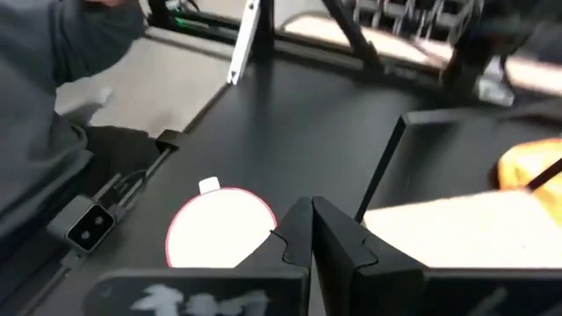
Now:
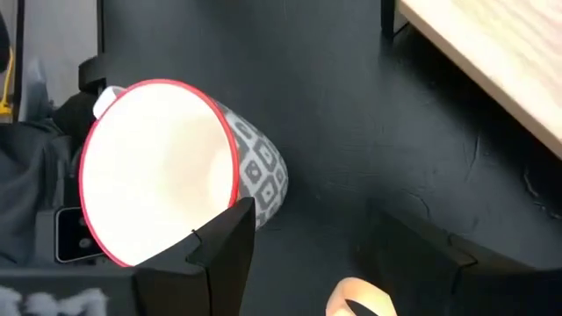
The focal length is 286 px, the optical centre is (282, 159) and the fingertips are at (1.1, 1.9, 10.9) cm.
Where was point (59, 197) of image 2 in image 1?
[100, 194]
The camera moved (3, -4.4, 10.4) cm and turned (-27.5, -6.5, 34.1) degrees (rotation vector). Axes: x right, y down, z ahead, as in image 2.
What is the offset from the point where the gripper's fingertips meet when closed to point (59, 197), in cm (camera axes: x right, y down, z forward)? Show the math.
In image 1: (100, 194)
Lens distortion: small
Without the rotation = (100, 194) rotated by (27.5, 6.5, -34.1) degrees = (153, 145)
Shift in x = 153 - 59 = 94 px
Pixels from centre = 153 - 282 = -129 px
Depth = (focal length * move right - pixels from centre * move ahead) / shift = (286 * 3 - (-129) * 10.4) / 94 = (858 - (-1341.6)) / 94 = 2199.6 / 94 = 23.4 cm
Right of the camera ≈ -18.5 cm
Down from the camera ≈ 3.1 cm
From the fingertips = (right, down, depth) - fingertips = (-18.5, 3.1, 23.4) - (1.1, 1.9, 10.9) = (-19.6, 1.2, 12.5) cm
Between the fingers? no
